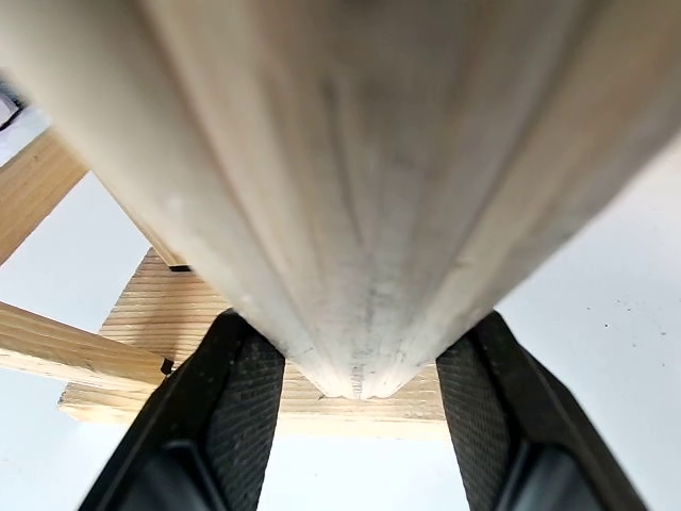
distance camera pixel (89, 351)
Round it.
Its depth is about 15 cm.
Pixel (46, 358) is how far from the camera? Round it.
Somewhere near 13 cm.
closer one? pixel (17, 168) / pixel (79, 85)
Pixel (79, 85) is closer to the camera.
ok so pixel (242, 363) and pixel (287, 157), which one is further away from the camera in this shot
pixel (242, 363)
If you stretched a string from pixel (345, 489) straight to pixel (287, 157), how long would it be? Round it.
Straight line: 18 cm.
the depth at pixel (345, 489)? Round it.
It's 17 cm away.
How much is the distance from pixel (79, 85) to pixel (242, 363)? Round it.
Approximately 5 cm.
